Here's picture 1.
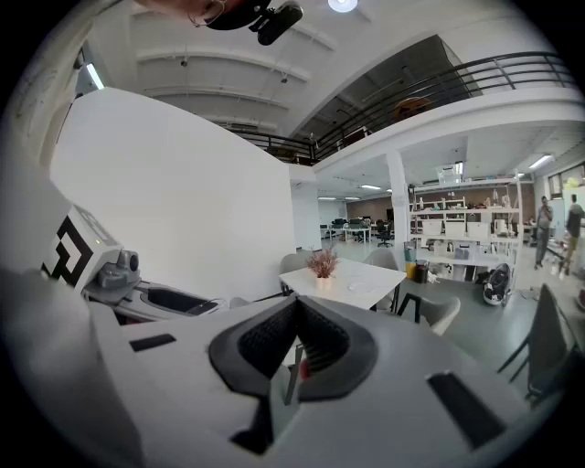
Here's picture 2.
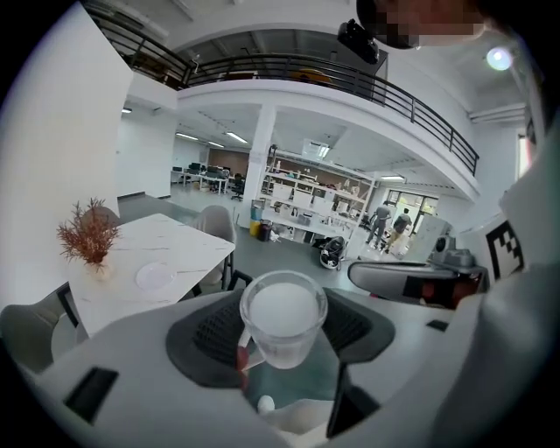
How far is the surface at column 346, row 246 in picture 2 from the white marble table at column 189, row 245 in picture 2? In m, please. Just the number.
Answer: 2.60
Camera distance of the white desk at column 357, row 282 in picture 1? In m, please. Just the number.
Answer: 0.83
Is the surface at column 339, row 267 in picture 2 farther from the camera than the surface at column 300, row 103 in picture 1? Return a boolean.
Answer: False
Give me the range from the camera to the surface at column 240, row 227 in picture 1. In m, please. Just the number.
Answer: 1.54
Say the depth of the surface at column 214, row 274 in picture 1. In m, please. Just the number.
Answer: 1.33
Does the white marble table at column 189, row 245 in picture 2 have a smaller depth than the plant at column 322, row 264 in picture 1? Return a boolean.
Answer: True
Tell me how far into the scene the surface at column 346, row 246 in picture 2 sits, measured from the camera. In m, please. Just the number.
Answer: 2.45
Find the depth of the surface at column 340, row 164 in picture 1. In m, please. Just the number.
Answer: 3.18
